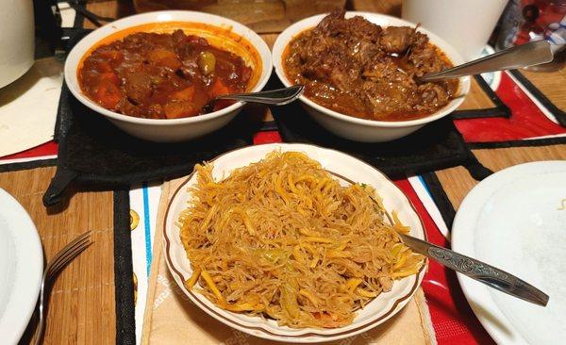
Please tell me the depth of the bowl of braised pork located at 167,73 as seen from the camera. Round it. 65 cm
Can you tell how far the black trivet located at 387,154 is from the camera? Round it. 64 cm
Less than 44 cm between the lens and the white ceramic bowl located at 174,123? nope
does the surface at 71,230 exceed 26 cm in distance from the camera yep
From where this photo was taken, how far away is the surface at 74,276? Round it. 52 cm
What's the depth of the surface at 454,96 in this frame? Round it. 66 cm
